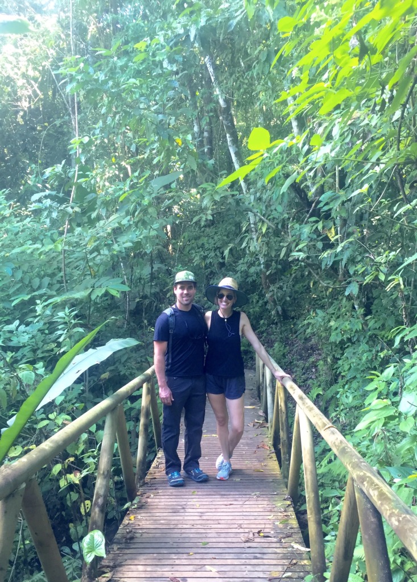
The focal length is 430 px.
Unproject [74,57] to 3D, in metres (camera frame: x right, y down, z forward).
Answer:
(-1.77, -3.08, 5.68)

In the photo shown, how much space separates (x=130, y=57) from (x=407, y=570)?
7740 millimetres

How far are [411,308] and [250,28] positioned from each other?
5.17 metres

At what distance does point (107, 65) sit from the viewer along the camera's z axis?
674 cm

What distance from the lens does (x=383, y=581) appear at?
1624mm

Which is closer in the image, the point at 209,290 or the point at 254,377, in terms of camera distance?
the point at 209,290

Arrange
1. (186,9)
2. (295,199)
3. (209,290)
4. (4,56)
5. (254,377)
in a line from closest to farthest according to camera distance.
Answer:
(209,290) → (186,9) → (295,199) → (254,377) → (4,56)

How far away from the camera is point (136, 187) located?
20.5 feet

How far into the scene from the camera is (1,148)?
12359mm

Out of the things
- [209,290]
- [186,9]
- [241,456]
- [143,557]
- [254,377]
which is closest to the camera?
[143,557]

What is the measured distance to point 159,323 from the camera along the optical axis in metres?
3.63

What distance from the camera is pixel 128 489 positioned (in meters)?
3.56

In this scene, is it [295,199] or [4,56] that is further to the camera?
[4,56]

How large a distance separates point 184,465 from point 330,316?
400cm

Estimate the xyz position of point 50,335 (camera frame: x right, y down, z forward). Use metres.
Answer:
(-1.92, 0.54, 5.26)

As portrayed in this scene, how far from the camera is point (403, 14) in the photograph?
165cm

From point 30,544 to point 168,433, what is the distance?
184 centimetres

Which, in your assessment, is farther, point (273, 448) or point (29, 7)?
point (29, 7)

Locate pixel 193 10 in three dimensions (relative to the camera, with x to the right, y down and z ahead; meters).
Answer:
(-0.23, -4.44, 6.83)

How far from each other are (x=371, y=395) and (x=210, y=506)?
1.64m

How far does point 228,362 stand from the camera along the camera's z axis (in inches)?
148

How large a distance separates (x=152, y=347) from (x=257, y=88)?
5.22 m

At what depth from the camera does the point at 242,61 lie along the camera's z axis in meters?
8.70
